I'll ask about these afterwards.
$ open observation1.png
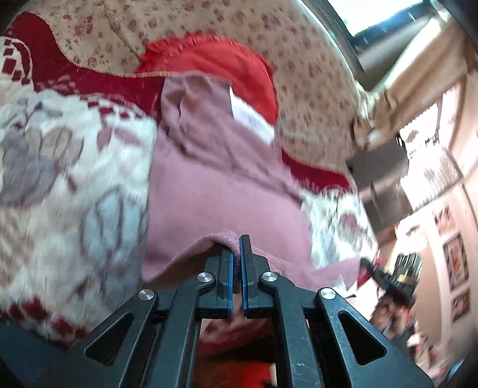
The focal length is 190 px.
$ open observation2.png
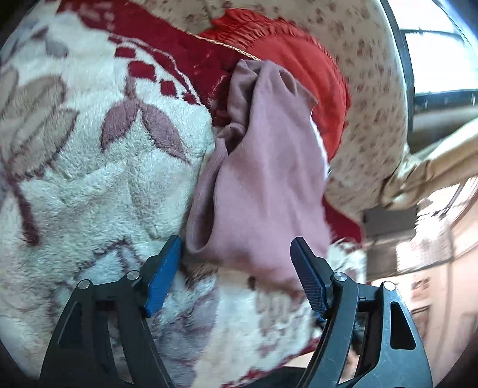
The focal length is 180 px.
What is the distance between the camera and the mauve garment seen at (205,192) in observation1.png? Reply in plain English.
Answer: It's roughly 27.3 centimeters from the lens.
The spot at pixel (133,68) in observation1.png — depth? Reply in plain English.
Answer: Around 34.4 centimeters.
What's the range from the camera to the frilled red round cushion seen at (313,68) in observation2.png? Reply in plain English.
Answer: Its depth is about 24.6 centimeters.
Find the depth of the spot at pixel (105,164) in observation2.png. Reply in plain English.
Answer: I'd estimate 8.9 centimeters.
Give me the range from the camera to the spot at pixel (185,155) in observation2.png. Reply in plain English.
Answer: The depth is 14.4 centimeters.
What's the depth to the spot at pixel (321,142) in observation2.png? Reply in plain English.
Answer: It's 31.7 centimeters away.
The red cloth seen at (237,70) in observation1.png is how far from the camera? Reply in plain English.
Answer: It's roughly 38.0 centimeters from the lens.
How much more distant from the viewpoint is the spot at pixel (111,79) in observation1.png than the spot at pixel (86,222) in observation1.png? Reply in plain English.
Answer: Roughly 12.0 centimeters.
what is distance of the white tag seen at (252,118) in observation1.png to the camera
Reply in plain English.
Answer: The camera is 42.0 centimeters from the white tag seen at (252,118) in observation1.png.
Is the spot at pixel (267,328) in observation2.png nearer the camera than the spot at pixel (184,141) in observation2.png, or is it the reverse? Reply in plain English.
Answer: The spot at pixel (184,141) in observation2.png is closer to the camera.
